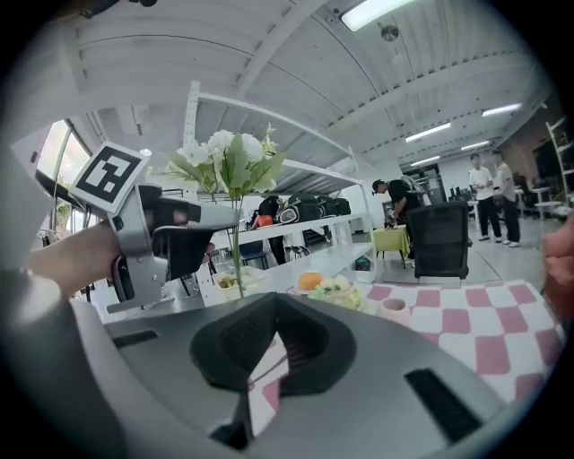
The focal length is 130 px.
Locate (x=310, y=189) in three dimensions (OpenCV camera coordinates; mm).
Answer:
(372, -476, 1597)

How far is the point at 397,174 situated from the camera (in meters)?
3.611

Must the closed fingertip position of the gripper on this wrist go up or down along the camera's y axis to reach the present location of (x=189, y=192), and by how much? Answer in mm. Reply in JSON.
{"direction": "up", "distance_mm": 198}

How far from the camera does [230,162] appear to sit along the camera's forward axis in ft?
0.529

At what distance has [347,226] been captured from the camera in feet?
6.692

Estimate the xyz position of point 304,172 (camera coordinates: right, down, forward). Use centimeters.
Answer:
(19.4, -45.0, 103.2)

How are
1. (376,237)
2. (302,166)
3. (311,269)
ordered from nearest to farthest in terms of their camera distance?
(302,166)
(311,269)
(376,237)

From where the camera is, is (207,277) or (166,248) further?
(207,277)

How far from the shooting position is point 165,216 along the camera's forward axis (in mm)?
115

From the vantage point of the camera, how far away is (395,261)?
6.913 feet

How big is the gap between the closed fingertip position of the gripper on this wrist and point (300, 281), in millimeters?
424

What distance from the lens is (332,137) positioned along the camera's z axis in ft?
8.316

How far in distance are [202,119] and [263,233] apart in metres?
0.898

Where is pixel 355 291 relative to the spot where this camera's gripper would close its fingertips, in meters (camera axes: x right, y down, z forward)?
(0.176, 0.089, 0.158)

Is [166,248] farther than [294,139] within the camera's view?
No

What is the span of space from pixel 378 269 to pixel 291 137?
97.66 inches

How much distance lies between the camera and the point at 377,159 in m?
3.843

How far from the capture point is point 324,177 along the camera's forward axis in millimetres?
1203

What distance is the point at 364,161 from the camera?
3.689 metres

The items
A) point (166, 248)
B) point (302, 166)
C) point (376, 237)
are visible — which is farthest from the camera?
point (376, 237)

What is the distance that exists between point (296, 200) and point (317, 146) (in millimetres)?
824

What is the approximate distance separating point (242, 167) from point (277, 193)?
136.8 cm

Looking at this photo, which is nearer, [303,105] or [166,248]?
[166,248]

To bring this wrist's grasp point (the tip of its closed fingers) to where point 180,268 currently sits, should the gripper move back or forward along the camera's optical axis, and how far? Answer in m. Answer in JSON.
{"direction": "forward", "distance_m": 0.048}

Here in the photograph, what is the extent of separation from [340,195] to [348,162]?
261.8 centimetres

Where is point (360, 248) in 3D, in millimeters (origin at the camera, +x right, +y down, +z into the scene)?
(930, 238, 1436)

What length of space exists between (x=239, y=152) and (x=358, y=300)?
352 mm
